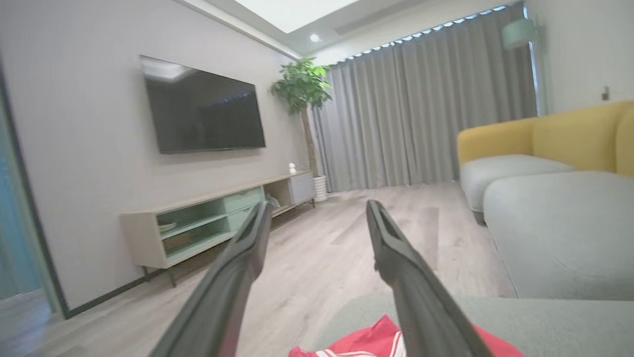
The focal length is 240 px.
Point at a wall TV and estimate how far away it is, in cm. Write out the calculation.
Position in the image: (203, 114)
Edge pixels: (200, 70), (205, 151)
Size in the image = sqrt((205 - 200)^2 + (151 - 70)^2) = 81 px
Physical size: about 74.1 cm
Depth = focal length * physical size / size in the image = 240 * 74.1 / 81 = 219.6 cm
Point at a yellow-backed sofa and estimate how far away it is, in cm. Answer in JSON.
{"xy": [545, 149], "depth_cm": 190.9}
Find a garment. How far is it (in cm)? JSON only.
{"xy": [366, 342], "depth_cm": 34.2}
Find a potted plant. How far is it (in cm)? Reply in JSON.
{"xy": [301, 89], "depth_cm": 314.2}
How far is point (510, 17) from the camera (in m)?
2.757
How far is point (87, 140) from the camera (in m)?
1.480
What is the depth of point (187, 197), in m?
2.032
